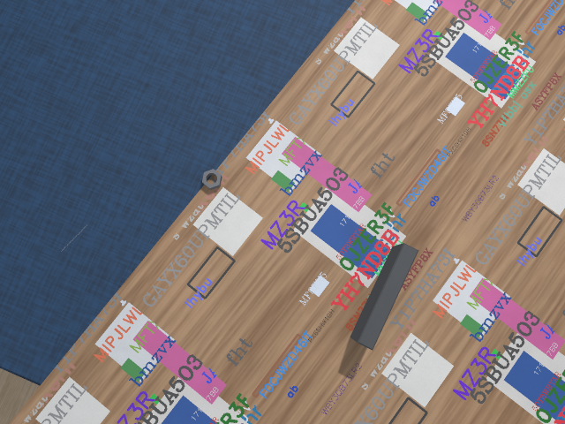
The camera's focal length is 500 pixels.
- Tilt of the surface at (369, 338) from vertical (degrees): 90
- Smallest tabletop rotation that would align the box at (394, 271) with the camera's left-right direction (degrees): 63
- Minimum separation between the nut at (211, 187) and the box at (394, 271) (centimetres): 13.3
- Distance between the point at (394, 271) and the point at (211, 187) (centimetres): 14.2
